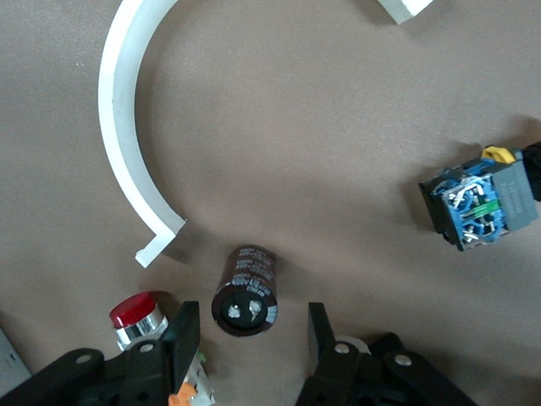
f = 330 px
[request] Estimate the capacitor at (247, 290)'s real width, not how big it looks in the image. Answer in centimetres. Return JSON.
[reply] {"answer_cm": 2.7}
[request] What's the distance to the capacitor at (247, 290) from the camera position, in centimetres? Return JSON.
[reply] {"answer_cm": 14.5}
